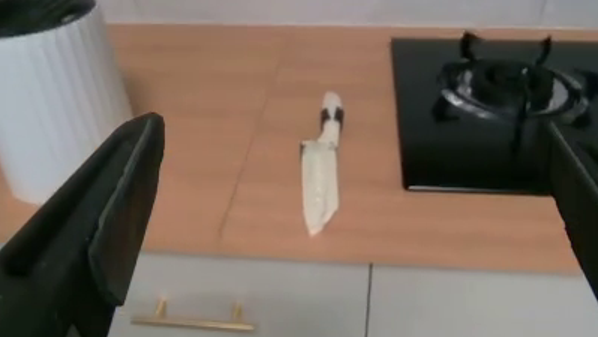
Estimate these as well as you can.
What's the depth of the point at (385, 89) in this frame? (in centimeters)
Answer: Judging by eye, the point at (385, 89) is 73.1 centimeters from the camera.
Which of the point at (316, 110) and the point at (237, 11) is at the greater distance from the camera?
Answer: Checking the point at (316, 110) against the point at (237, 11), the farther from the camera turns out to be the point at (237, 11).
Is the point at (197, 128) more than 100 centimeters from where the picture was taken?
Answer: No.
